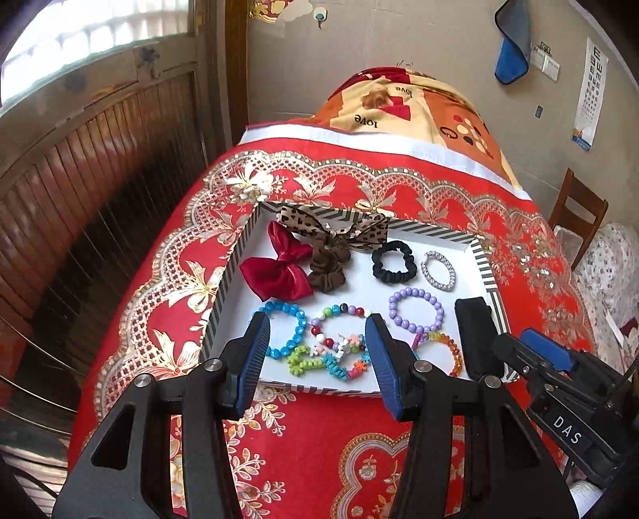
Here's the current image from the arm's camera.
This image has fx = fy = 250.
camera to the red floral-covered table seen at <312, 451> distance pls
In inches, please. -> The red floral-covered table seen at <312, 451> sits about 7 inches away.
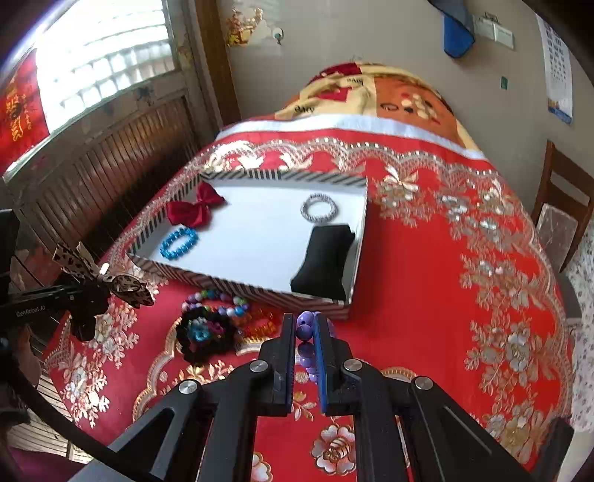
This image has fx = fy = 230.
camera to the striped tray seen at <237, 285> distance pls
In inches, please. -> The striped tray seen at <237, 285> sits about 9 inches away.
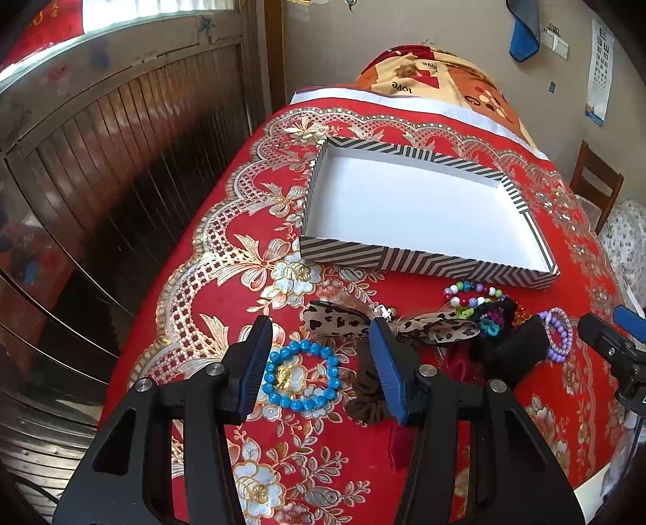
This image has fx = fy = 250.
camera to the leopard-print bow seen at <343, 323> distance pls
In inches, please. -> The leopard-print bow seen at <343, 323> sits about 7 inches away.
